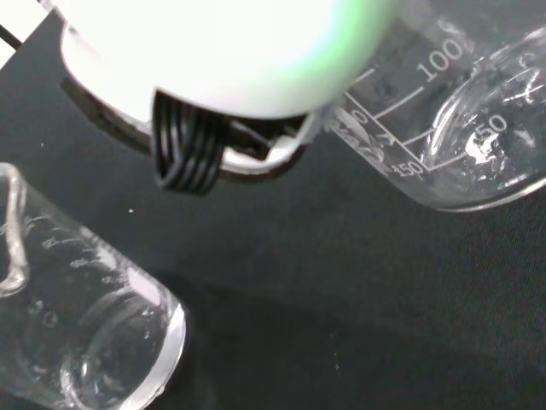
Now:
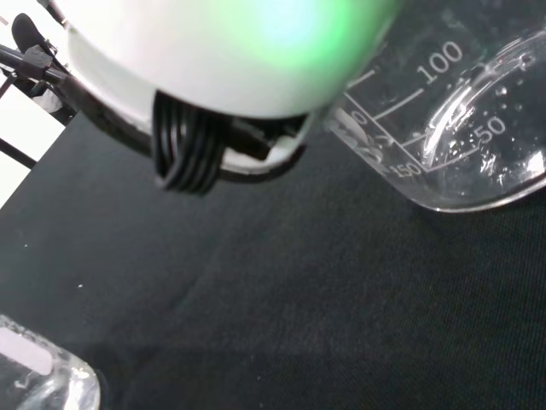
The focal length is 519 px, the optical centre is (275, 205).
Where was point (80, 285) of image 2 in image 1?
[132, 210]
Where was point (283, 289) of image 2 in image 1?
[346, 271]
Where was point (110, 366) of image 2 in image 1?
[187, 295]
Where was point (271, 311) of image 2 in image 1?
[337, 285]
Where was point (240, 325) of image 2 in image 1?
[309, 289]
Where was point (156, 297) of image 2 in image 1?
[223, 246]
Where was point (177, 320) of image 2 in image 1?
[248, 271]
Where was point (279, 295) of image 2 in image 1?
[343, 274]
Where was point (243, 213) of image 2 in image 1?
[303, 193]
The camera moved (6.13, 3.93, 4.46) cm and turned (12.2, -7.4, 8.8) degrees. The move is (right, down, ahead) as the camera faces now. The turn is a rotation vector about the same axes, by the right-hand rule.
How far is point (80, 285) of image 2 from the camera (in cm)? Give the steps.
Match in image 1: (132, 210)
Lens distortion: small
Corrected for the turn = (132, 210) rotated by (-12.2, 7.4, -8.8) degrees = (210, 338)
Parallax in x = 210 - 80 = 130 px
Pixels from centre = 210 - 275 = -65 px
Depth = (focal length * move right - pixels from centre * move ahead) / parallax = (519 * 6.13 - (-65) * 4.46) / 130 = (3181.47 - (-289.9)) / 130 = 3471.37 / 130 = 26.7 cm
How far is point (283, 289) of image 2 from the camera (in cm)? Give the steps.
Match in image 1: (346, 271)
Lens distortion: small
Corrected for the turn = (346, 271) rotated by (-12.2, 7.4, -8.8) degrees = (440, 373)
Parallax in x = 440 - 283 = 157 px
Pixels from centre = 440 - 275 = 165 px
Depth = (focal length * move right - pixels from centre * move ahead) / parallax = (519 * 6.13 - 165 * 4.46) / 157 = (3181.47 - 735.9) / 157 = 2445.57 / 157 = 15.6 cm
